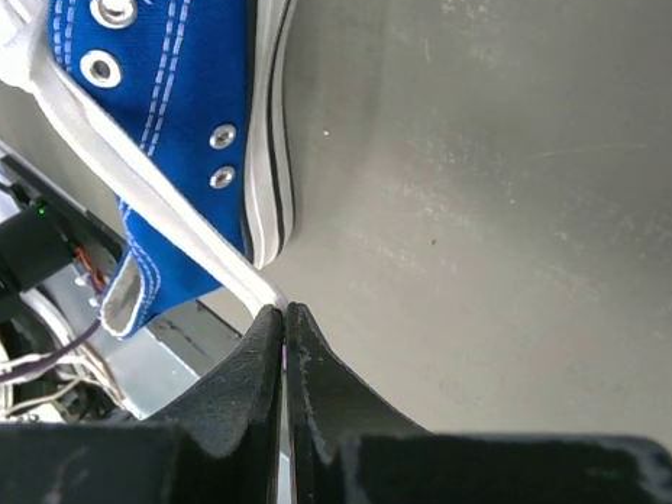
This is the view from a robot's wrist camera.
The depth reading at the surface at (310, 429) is 7.3 centimeters.
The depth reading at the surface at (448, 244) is 18.3 centimeters.
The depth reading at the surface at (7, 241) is 44.9 centimeters.
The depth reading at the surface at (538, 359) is 18.6 centimeters.
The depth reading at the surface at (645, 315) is 14.9 centimeters.
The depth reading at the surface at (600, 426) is 18.5 centimeters.
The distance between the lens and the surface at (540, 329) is 17.7 centimeters.
